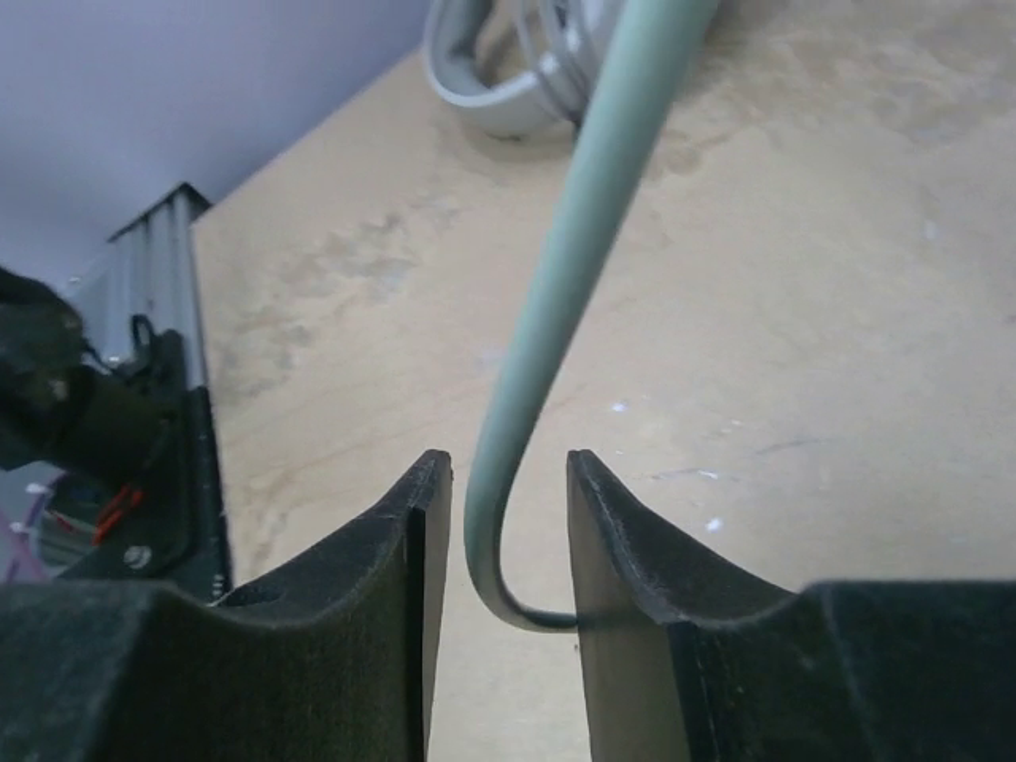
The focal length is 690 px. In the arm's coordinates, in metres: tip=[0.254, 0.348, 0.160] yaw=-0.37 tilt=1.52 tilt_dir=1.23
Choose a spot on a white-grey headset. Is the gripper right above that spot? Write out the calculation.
White-grey headset: at (542, 99)
Spot straight below the gripper: (686, 634)
Gap right in the image ≈ -0.027 m
Gap up in the image ≈ 0.290 m
Image right, in the arm's axes = (cos(yaw), sin(yaw)) = (cos(-0.37), sin(-0.37)) = (0.932, -0.362)
Image up, in the arm's axes = (-sin(yaw), cos(yaw)) = (0.362, 0.932)
Move = gap right × image right + gap up × image up = -0.027 × (0.932, -0.362) + 0.290 × (0.362, 0.932) = (0.080, 0.280) m
Target = tip + move = (0.254, 0.348) + (0.080, 0.280) = (0.334, 0.628) m
Length of the move = √(0.080² + 0.280²) = 0.291 m
Lined up (within 0.02 m)? 0.291 ≥ 0.02, so no
